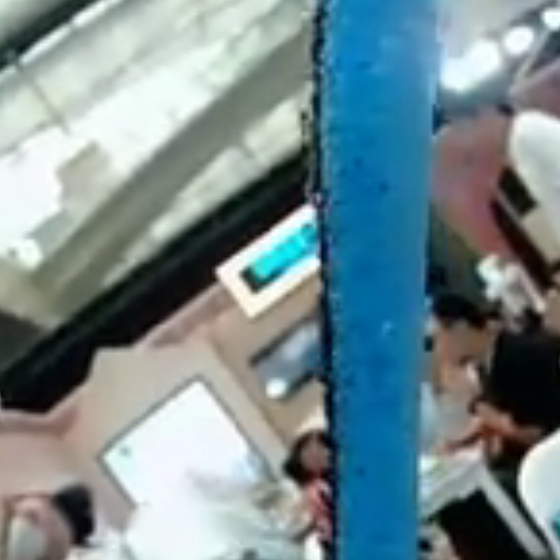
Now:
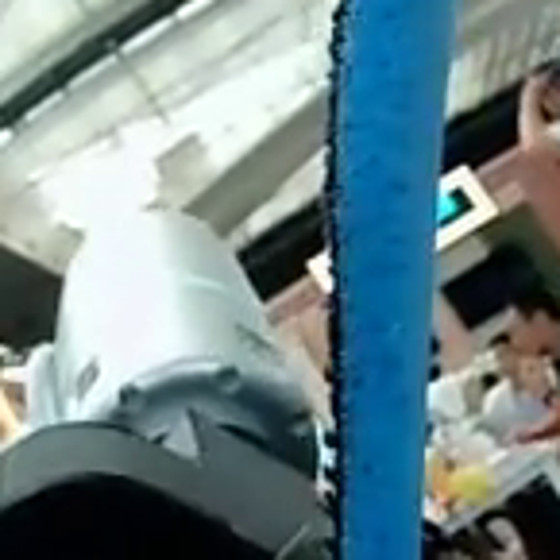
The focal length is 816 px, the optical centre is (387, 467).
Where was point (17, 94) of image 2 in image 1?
out of view
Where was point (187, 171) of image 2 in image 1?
[89, 181]
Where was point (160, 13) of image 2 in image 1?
[57, 22]
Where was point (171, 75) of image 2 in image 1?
[70, 84]
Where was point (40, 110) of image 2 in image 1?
out of view
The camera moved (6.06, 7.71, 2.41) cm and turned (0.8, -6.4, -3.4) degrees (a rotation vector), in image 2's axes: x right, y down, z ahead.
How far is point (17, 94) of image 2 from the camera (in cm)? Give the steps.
Same point in image 1: out of view, so can't triangulate
Estimated depth ≈ 503.4 cm
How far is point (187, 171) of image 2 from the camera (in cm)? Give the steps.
Same point in image 1: (89, 181)
Lens distortion: too large to triangulate
Estimated depth ≈ 674.5 cm
